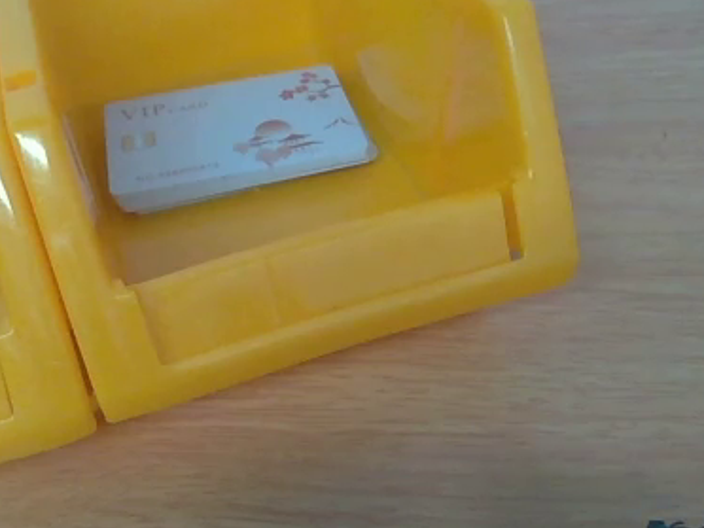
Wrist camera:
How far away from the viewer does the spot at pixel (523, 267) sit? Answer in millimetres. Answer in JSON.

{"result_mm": 181}

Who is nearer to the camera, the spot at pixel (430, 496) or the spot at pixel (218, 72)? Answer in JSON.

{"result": "spot at pixel (430, 496)"}

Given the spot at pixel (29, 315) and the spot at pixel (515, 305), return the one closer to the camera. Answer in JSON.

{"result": "spot at pixel (29, 315)"}

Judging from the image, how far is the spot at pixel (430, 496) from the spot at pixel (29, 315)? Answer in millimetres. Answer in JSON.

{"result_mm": 99}

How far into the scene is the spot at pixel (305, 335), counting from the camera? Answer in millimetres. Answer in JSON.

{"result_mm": 170}

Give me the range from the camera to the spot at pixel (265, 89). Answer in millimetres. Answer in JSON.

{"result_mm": 274}

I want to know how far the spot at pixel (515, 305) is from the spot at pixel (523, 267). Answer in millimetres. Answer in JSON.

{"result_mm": 36}

